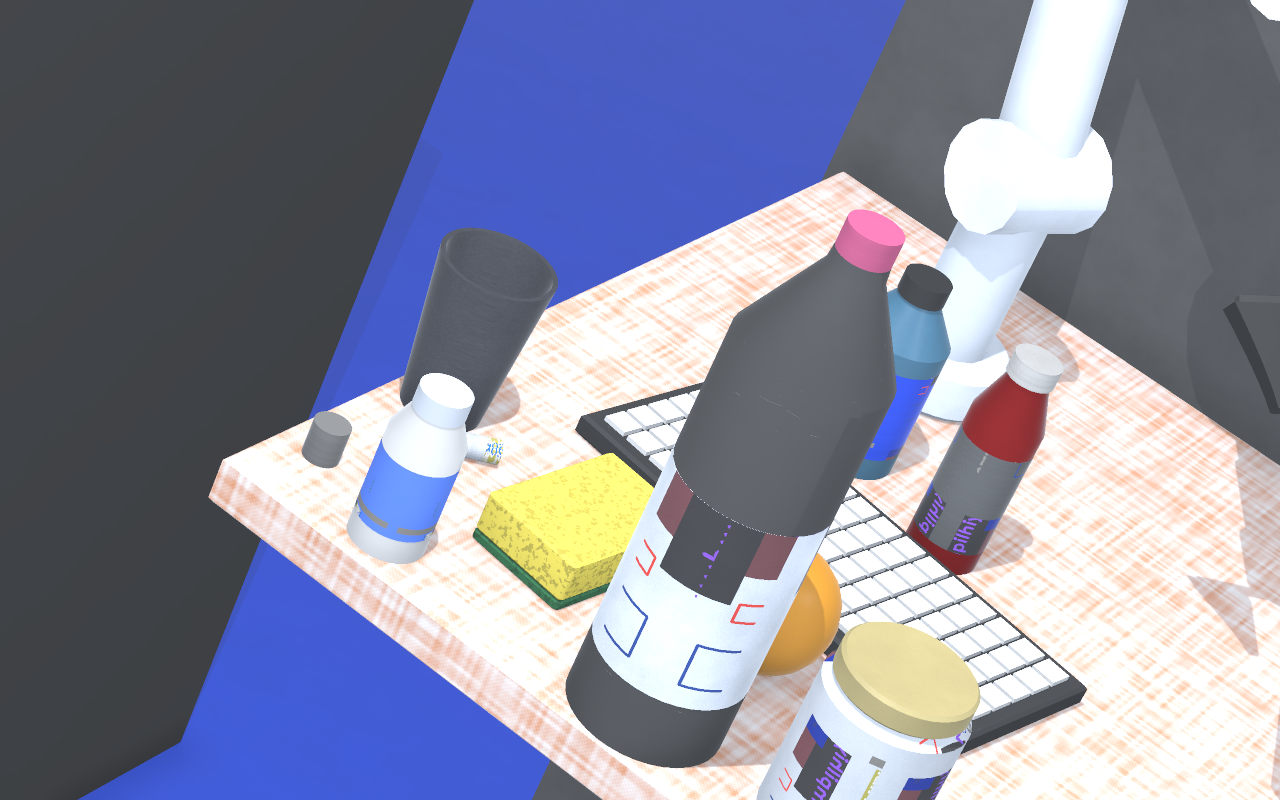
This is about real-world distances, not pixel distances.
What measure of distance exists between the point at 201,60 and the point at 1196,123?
649mm

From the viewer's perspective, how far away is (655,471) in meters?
2.03

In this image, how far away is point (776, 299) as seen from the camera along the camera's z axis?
1.72 meters

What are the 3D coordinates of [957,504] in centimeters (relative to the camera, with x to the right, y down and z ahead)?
(18.4, 6.0, 205.8)

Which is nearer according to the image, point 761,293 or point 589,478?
point 589,478

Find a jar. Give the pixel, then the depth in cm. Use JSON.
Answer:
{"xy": [877, 720], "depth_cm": 175.0}

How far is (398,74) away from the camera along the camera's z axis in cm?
257.9

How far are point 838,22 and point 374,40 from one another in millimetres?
2199

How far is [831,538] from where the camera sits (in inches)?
80.02

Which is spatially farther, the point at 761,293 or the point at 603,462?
the point at 761,293

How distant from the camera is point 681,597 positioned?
1.77m

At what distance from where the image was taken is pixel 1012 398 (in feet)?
6.65

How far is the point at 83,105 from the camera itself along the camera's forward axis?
2240 mm

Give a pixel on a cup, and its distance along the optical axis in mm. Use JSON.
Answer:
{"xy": [478, 313], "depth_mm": 1955}

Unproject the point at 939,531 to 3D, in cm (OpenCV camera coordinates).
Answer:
(17.4, 7.6, 206.9)

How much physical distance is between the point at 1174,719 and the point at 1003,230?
1.046 ft

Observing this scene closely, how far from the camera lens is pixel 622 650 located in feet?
5.91

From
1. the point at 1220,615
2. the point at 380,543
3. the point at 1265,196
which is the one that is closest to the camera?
the point at 380,543

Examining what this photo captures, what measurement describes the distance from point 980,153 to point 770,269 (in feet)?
0.66
